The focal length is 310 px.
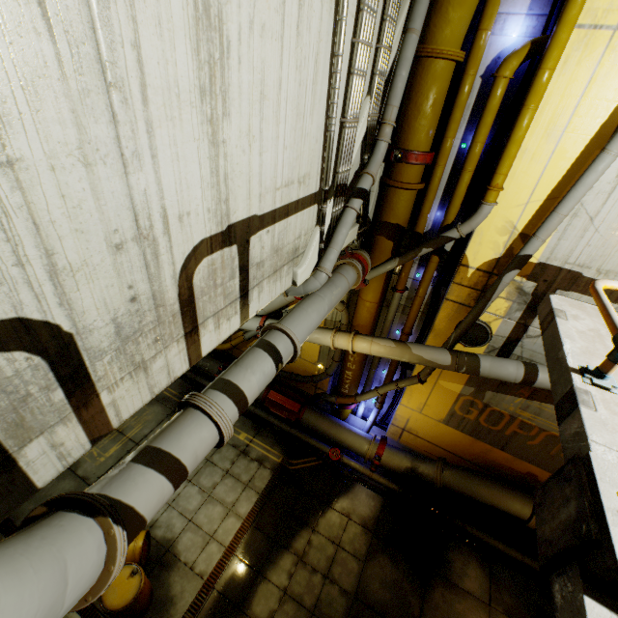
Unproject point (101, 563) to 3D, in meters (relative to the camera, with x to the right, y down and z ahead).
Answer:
(-1.21, 1.49, 1.81)

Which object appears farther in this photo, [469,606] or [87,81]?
[469,606]

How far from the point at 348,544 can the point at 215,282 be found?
8.60 m

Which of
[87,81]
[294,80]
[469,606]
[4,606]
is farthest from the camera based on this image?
[469,606]

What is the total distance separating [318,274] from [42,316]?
12.2ft

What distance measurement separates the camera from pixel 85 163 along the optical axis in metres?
1.74

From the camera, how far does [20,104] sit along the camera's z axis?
142 centimetres

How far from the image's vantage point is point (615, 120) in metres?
4.89

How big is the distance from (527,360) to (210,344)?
293 inches

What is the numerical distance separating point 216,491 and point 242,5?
408 inches

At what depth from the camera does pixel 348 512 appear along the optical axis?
8.94 m

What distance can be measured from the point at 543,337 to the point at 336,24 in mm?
3927

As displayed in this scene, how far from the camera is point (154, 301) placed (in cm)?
254

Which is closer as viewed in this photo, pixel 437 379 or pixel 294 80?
pixel 294 80

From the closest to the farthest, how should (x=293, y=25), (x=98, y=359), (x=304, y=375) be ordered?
(x=98, y=359)
(x=293, y=25)
(x=304, y=375)

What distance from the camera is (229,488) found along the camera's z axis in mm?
9117

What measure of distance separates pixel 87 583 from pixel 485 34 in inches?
320

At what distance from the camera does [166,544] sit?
25.9ft

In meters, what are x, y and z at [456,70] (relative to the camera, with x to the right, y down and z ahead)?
(2.78, -4.49, 5.83)

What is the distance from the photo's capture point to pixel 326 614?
714 centimetres

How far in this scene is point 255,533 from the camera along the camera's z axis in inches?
326

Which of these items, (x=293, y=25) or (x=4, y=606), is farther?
(x=293, y=25)

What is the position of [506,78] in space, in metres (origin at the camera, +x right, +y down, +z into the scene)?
(3.38, -3.94, 5.29)
